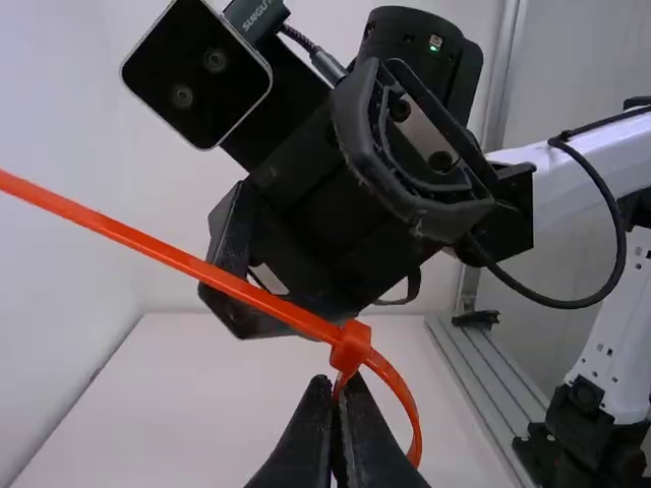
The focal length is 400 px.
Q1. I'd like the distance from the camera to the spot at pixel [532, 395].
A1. approx. 0.673 metres

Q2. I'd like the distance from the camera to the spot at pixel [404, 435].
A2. approx. 0.621 metres

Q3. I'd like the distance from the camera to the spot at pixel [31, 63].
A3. approx. 0.569 metres

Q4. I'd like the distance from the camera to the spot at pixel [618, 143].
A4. approx. 0.285 metres

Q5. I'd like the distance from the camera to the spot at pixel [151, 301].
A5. approx. 0.956 metres

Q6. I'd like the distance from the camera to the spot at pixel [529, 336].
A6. approx. 1.053 metres

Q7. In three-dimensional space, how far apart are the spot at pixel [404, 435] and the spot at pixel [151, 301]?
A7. approx. 0.667 metres

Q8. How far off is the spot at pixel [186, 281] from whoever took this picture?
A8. approx. 0.943 metres

